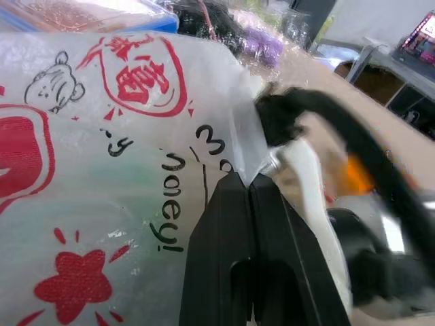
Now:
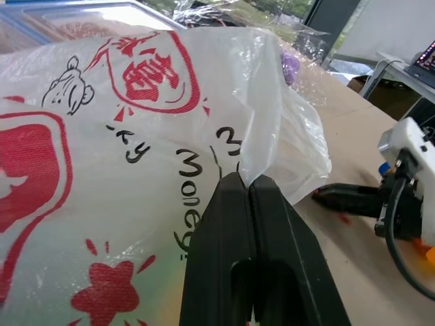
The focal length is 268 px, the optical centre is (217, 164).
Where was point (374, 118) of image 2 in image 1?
[356, 101]
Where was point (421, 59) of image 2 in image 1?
[406, 43]
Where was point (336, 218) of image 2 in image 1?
hidden
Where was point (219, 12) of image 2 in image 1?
out of view
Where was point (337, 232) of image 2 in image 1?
hidden
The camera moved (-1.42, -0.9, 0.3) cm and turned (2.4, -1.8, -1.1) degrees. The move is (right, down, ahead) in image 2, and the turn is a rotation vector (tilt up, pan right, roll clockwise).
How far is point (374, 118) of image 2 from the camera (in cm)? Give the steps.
In image 1: (356, 101)
Lens distortion: small
With the camera's turn undone = (356, 101) rotated by (-2.4, 1.8, 1.1) degrees = (367, 115)
Parallax in x = 367 - 374 = -7 px, too small to triangulate
Depth ≈ 55.5 cm
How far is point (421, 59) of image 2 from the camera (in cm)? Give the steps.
In image 1: (406, 43)
Lens distortion: small
With the camera's turn undone = (406, 43) rotated by (-2.4, 1.8, 1.1) degrees = (418, 57)
Parallax in x = 418 - 421 = -3 px, too small to triangulate
Depth ≈ 122.0 cm
